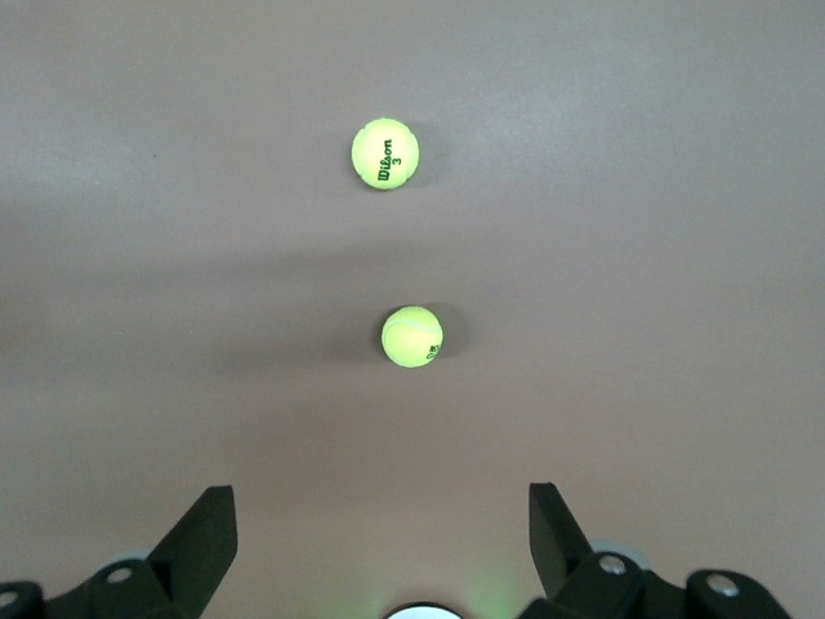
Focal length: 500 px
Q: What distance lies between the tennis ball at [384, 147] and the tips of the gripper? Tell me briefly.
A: About 390 mm straight-line.
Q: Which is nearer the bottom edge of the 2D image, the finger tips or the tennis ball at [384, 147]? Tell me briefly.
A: The finger tips are closer to the bottom edge than the tennis ball at [384, 147].
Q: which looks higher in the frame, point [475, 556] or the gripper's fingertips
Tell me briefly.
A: The gripper's fingertips are higher in the frame.
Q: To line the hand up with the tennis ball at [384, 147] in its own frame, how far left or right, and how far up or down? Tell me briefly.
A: Go 16 mm to the left and 181 mm up.
